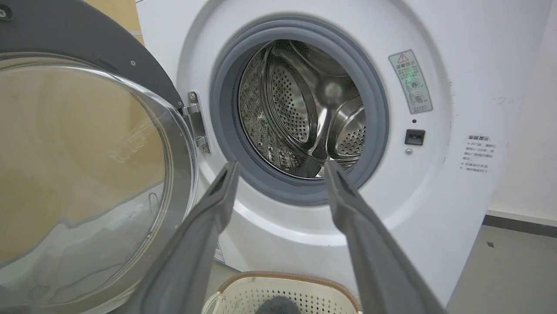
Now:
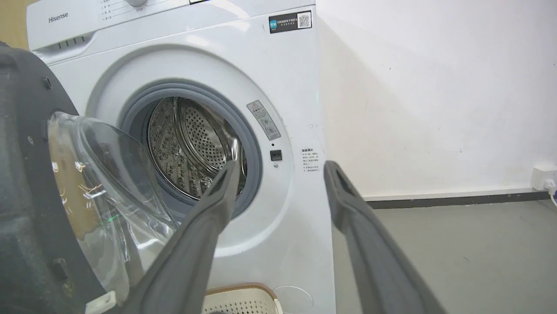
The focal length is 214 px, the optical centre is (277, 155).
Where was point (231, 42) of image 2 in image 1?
out of view
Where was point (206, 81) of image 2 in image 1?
[335, 17]
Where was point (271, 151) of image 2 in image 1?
[409, 131]
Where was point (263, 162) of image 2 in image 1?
[389, 144]
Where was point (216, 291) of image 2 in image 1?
[288, 276]
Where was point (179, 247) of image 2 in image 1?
on the gripper
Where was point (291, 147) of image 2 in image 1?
[450, 129]
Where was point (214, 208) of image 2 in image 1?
on the gripper
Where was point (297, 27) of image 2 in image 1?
out of view
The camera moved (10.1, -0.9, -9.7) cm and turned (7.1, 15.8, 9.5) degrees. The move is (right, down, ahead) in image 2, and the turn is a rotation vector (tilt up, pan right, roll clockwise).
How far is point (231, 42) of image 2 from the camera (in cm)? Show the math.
Match in image 1: out of view, so can't triangulate
Depth by eye ≈ 35.4 cm
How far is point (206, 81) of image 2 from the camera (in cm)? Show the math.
Match in image 1: (335, 17)
Lens distortion: small
Corrected for the turn = (335, 17) rotated by (-7.1, -15.8, -9.5) degrees = (254, 52)
Shift in x = 254 - 206 = 48 px
Pixels from centre = 254 - 277 = -23 px
Depth = (focal length * move right - pixels from centre * move ahead) / shift = (214 * 10.1 - (-23) * (-9.7)) / 48 = (2161.4 - 223.1) / 48 = 1938.3 / 48 = 40.4 cm
